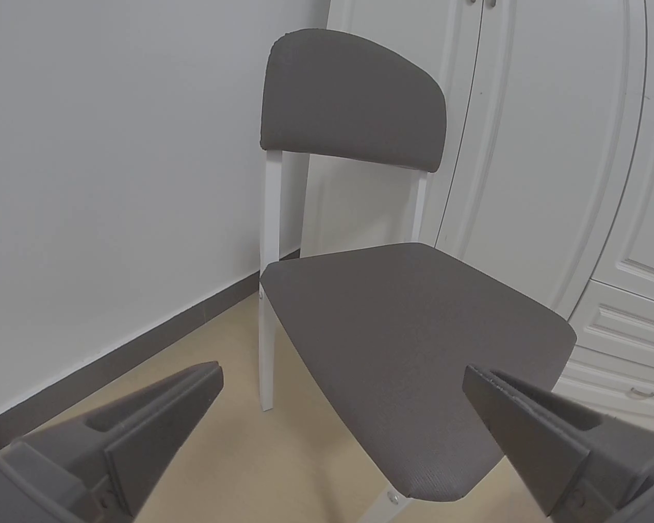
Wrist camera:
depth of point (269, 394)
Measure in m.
The z-distance from the camera to point (269, 394) is 0.602 m.
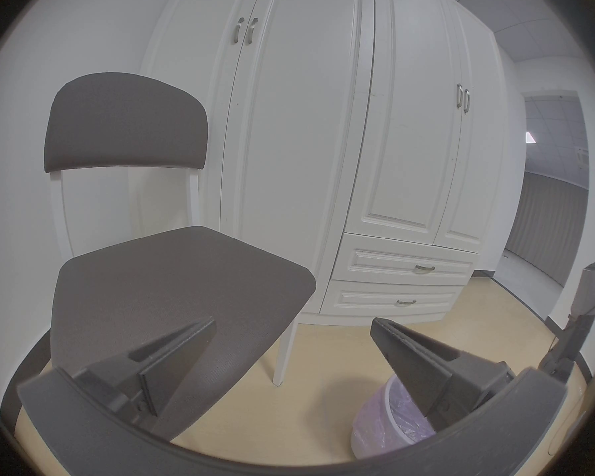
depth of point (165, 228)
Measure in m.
The z-distance from the camera to point (165, 228) is 0.519 m.
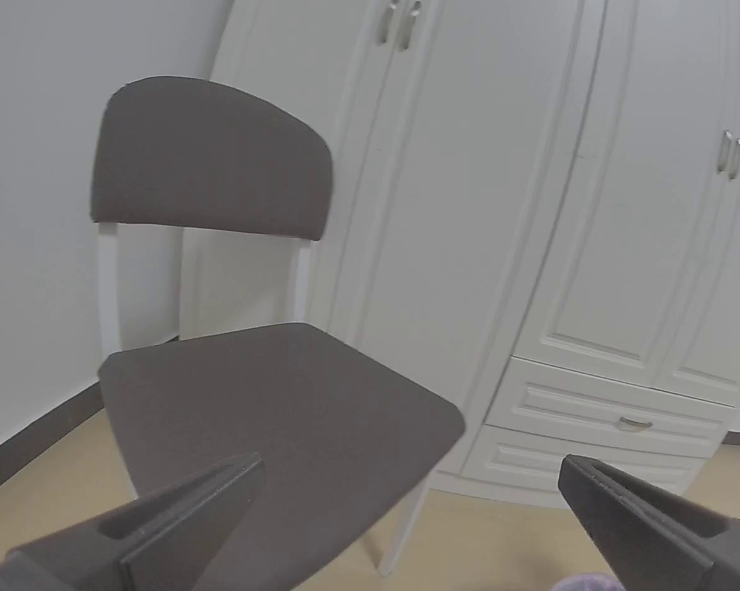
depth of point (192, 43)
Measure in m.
The z-distance from the camera to point (192, 43) is 0.732 m.
